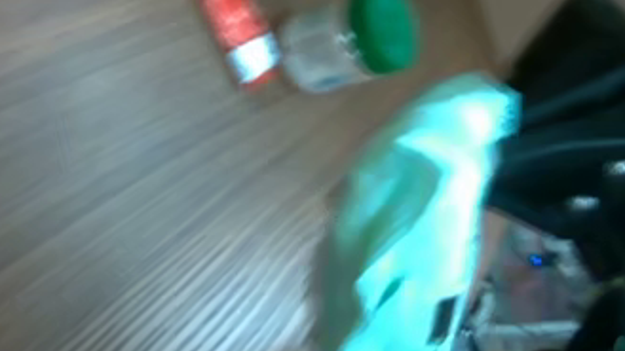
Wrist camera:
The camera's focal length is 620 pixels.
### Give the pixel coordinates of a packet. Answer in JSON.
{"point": [413, 266]}

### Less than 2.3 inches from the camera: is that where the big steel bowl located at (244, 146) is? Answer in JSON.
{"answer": null}

